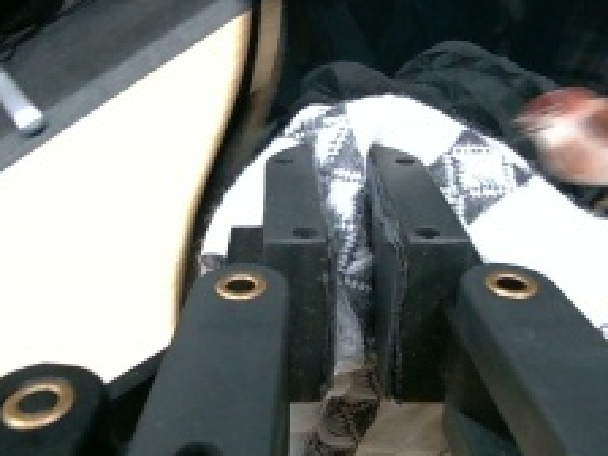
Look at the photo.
Of pixel x=321, y=166 and pixel x=310, y=218, the more distant from the viewpoint is pixel x=321, y=166.
In camera coordinates, pixel x=39, y=259 has a depth of 35.4 centimeters.
From pixel x=39, y=259 to pixel x=310, y=218 it is 31.5 centimeters.
Pixel x=530, y=272 sits 7.7 centimeters from the camera.
The range from the camera to pixel x=66, y=359 is 30.2 centimeters.
